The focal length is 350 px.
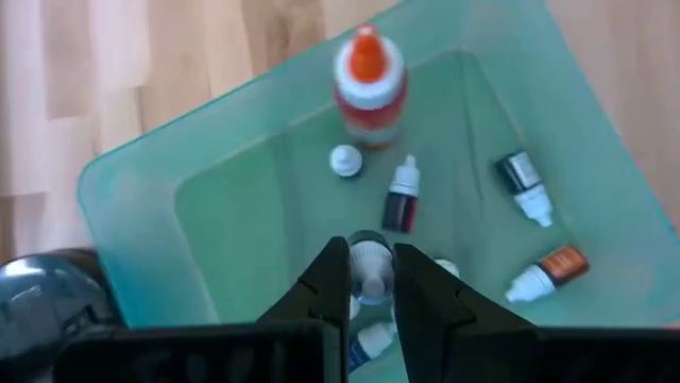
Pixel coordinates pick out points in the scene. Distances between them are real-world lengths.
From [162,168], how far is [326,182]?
123 mm

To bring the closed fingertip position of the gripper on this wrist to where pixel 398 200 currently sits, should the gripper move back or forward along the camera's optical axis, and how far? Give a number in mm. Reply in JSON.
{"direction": "forward", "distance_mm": 110}

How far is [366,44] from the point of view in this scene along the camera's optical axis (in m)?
0.143

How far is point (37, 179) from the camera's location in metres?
0.261

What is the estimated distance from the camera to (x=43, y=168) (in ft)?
0.857

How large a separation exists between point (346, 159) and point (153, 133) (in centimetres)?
14.8

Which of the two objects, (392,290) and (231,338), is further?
(392,290)

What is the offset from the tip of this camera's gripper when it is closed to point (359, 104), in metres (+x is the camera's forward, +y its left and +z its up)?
(0.056, 0.002, 0.062)

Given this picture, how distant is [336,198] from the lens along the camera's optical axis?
23.6cm

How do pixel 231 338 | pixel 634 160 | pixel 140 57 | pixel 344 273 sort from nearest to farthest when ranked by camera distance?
pixel 231 338 < pixel 344 273 < pixel 634 160 < pixel 140 57

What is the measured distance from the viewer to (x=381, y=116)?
17.8 centimetres

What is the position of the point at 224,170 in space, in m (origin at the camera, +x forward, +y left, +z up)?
(0.246, 0.085, 0.018)

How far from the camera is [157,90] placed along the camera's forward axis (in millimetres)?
257

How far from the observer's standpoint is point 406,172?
0.739 ft

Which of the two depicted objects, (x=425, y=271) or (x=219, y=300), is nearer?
(x=425, y=271)

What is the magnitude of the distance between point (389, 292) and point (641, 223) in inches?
8.34

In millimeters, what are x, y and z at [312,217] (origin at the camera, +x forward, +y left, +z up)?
(237, 21, -15)

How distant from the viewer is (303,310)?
0.063 meters

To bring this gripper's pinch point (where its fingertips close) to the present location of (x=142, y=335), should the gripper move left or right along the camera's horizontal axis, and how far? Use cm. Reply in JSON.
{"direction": "left", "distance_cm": 3.1}

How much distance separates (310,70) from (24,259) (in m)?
0.232

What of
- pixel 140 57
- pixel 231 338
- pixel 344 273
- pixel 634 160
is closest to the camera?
pixel 231 338

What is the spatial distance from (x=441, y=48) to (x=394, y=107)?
94 mm

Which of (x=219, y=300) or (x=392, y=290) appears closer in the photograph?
(x=392, y=290)

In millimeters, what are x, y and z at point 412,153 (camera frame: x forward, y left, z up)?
(233, -47, 28)

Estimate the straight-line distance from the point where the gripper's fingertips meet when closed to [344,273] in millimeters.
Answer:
31

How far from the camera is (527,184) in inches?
8.29

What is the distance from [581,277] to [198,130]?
0.915 ft
